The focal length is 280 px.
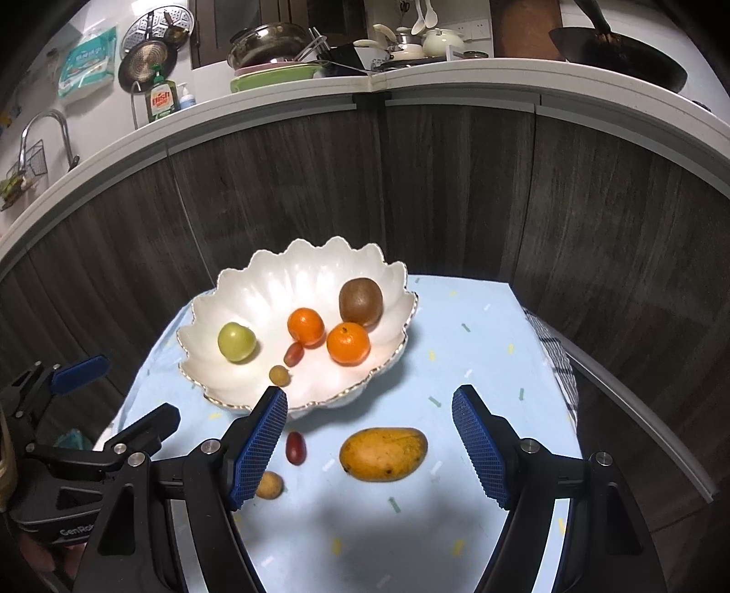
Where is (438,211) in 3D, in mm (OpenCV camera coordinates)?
(134, -201, 512)

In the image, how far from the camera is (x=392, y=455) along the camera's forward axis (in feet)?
0.666

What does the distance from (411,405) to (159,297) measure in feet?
1.804

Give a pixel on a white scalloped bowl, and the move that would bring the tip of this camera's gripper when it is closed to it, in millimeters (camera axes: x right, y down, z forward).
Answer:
[256,292], offset (-169, -69, 263)

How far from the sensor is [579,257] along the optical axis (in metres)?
0.295

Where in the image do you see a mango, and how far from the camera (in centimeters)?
[384,454], 20.4 centimeters

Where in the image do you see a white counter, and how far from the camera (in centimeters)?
(411, 78), 35.9 centimeters

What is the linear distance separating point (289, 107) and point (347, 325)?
45.1 cm

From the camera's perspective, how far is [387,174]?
0.600 metres

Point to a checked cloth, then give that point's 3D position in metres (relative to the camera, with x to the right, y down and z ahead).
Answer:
[557, 361], at (0.228, 0.057, 0.283)

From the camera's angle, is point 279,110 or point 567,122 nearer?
point 567,122

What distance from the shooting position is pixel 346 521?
0.187 metres

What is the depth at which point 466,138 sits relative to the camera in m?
0.367

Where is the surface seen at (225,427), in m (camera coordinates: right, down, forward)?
(-0.158, 0.123, 0.259)

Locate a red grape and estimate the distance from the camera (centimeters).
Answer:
(295, 448), 23.0 centimeters

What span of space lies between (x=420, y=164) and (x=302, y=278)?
324 mm

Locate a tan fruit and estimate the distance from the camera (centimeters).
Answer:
(270, 485), 19.7 centimeters

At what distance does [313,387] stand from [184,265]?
0.416m

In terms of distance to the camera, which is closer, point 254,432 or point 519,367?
point 254,432

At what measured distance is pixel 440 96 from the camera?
357 millimetres

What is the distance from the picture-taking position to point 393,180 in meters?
0.585

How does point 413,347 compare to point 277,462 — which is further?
point 413,347

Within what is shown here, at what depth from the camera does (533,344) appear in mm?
297
